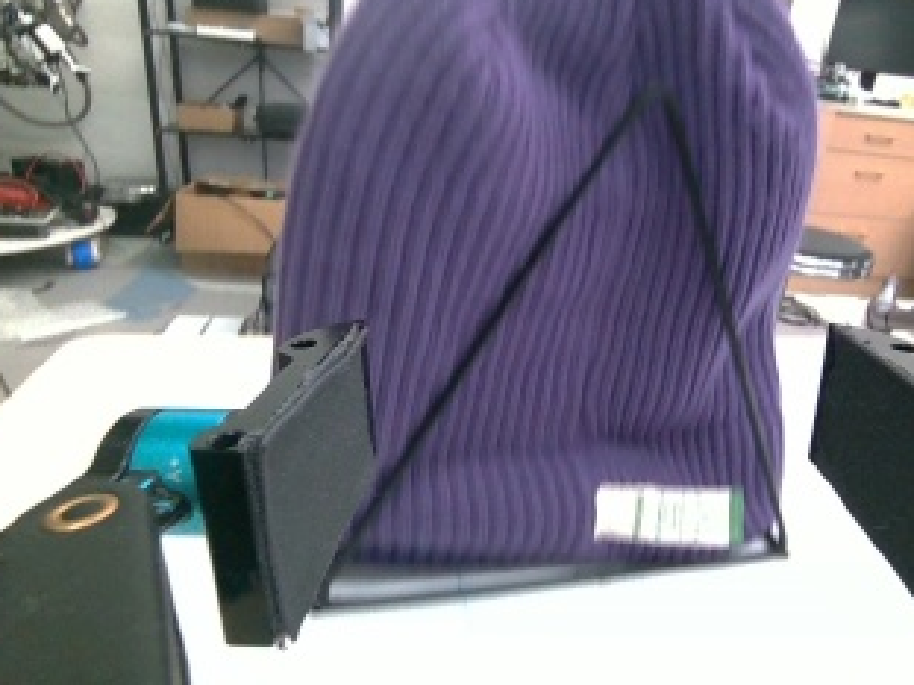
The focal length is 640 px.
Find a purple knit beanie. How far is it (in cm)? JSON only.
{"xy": [586, 463], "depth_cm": 24.0}
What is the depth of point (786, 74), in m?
0.19
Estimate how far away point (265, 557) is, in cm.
6.9
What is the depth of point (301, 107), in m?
2.75
